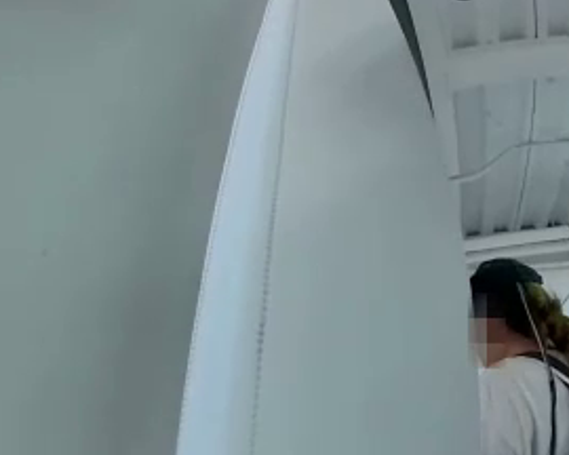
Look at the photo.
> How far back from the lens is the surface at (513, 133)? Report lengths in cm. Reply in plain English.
The camera's distance to the surface at (513, 133) comes out to 184.3 cm.
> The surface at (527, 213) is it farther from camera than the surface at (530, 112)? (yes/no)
yes
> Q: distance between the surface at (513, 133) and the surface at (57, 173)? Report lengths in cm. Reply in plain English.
Measured in 3D, the distance from the surface at (513, 133) to the surface at (57, 173) is 234.8 cm.
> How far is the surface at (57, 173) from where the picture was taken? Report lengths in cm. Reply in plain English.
The z-distance from the camera to the surface at (57, 173) is 18.5 cm.
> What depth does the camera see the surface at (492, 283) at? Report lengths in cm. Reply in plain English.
From where the picture was taken, the surface at (492, 283) is about 63.9 cm away.
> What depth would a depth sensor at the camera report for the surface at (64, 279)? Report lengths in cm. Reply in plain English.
The camera's distance to the surface at (64, 279) comes out to 16.7 cm.
